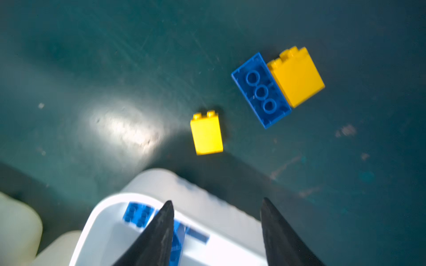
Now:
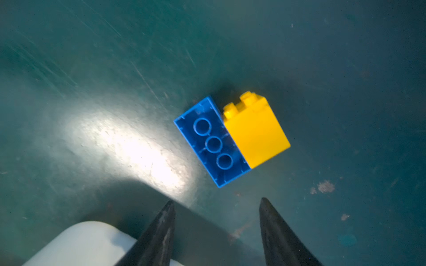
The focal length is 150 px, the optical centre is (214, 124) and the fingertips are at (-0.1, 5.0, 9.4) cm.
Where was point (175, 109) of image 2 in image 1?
[224, 70]
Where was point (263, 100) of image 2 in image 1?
[303, 50]
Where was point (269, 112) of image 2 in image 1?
[308, 59]
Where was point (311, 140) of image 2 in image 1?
[336, 89]
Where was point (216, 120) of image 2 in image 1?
[263, 71]
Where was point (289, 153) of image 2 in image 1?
[318, 102]
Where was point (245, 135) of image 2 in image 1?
[289, 79]
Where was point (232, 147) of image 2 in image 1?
[275, 94]
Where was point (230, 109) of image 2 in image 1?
[274, 62]
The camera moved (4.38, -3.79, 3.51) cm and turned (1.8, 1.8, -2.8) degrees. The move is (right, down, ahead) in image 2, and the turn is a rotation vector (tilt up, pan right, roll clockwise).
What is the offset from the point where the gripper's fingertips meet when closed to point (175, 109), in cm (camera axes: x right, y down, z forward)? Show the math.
Same point in image 1: (224, 70)
Lens distortion: small
Without the rotation = (224, 70) rotated by (-1.8, -1.8, 2.8) degrees = (222, 76)
Shift in x = 222 − 175 = 47 px
Pixels from centre = 222 − 214 = 8 px
Depth = (focal length × move right − pixels from centre × move ahead) / shift = (150 × 4.38 − 8 × 3.51) / 47 = (657 − 28.08) / 47 = 628.92 / 47 = 13.4 cm
Right of the camera = (x − centre x) × depth / focal length = (175 − 214) × 13.4 / 150 = -3.5 cm
Down from the camera = (y − centre y) × depth / focal length = (109 − 124) × 13.4 / 150 = -1.3 cm
Offset = (right, down, depth) − fingertips = (-3.5, -1.3, 13.4) − (-0.1, 5.0, 9.4) = (-3.4, -6.3, 4.0) cm
Between the fingers? no
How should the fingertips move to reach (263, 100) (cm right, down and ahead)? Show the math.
Same point in image 1: (303, 50)
Lens distortion: small, but non-square pixels can throw off triangulation
Depth ≈ 9.7 cm
Right of the camera ≈ 3.2 cm
Down from the camera ≈ -1.4 cm
Offset = (right, down, depth) − fingertips = (3.2, -1.4, 9.7) − (-0.1, 5.0, 9.4) = (3.3, -6.4, 0.3) cm
Between the fingers? no
